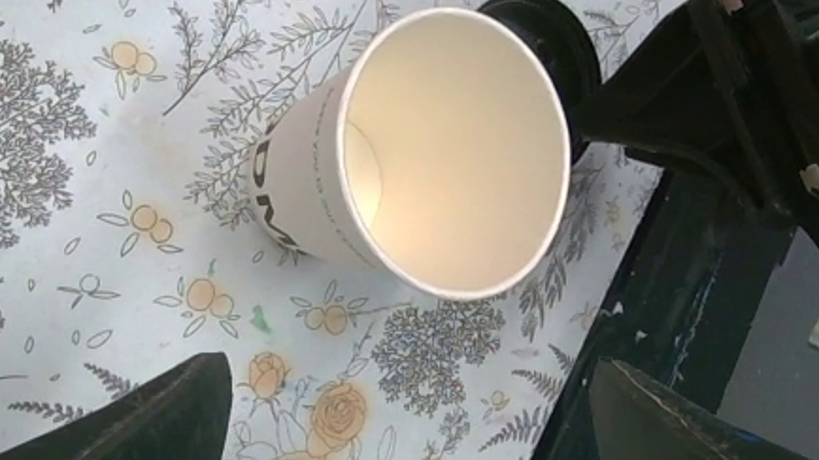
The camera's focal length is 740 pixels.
Along the approach axis only, how far from the fingertips to the bare cup at 455,176? I need it in cm. Round it. Digits only.
Answer:
13
does the gripper need to shift left to line up with the bare cup at 455,176
Write 1 for yes and 0 for no.
Answer:
0
